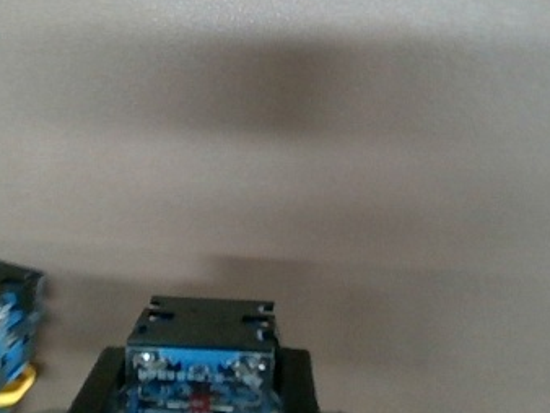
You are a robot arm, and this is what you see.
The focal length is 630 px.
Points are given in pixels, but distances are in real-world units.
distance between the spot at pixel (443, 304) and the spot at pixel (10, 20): 168 mm
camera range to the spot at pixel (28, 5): 191 mm
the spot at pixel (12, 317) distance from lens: 200 mm
